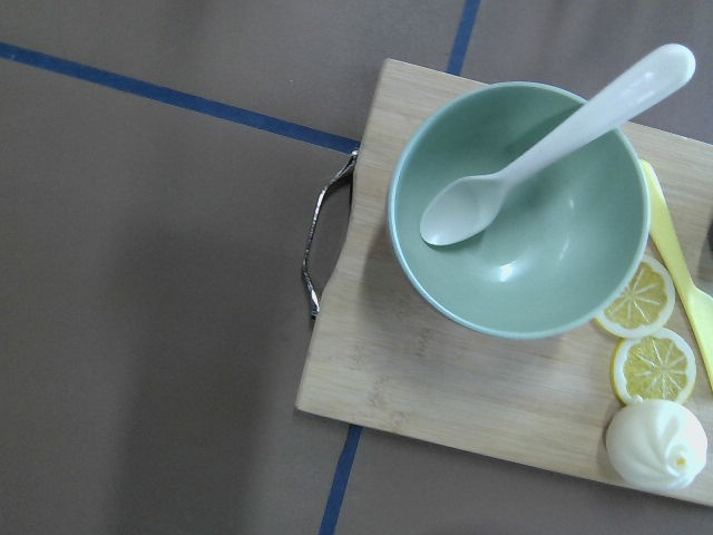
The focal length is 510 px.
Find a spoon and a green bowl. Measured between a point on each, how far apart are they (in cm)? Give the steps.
Spoon: pixel (466, 205), depth ≈ 30.6 cm
Green bowl: pixel (560, 251), depth ≈ 30.9 cm
Offset across the image ≈ 6.4 cm
Depth offset = 30.9 - 30.6 = 0.3 cm
Straight-line distance = √(offset across the image² + depth offset²) = √(6.4² + 0.3²) = 6.4 cm
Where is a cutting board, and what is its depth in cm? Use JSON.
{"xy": [392, 367], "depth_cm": 33.8}
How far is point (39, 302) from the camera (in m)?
0.338
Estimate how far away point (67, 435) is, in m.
0.338
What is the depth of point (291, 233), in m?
0.346
